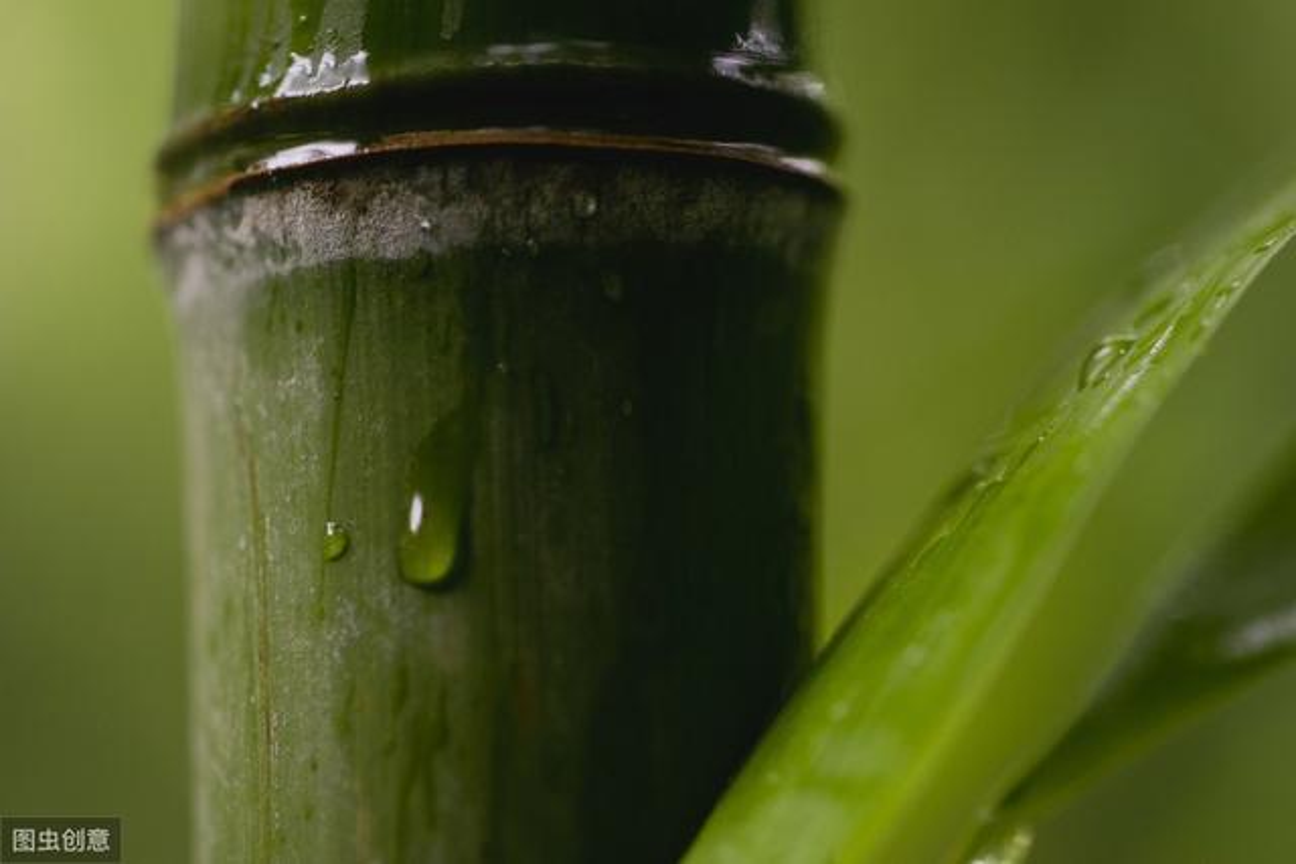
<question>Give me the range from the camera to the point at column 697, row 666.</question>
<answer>5.5 in</answer>
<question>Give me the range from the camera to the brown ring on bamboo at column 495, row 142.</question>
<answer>5.2 in</answer>
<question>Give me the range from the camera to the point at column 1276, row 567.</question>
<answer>6.3 in</answer>
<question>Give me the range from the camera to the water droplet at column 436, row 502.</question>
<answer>5.3 in</answer>
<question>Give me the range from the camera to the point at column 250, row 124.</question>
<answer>5.4 in</answer>
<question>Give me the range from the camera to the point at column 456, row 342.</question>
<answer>5.3 in</answer>
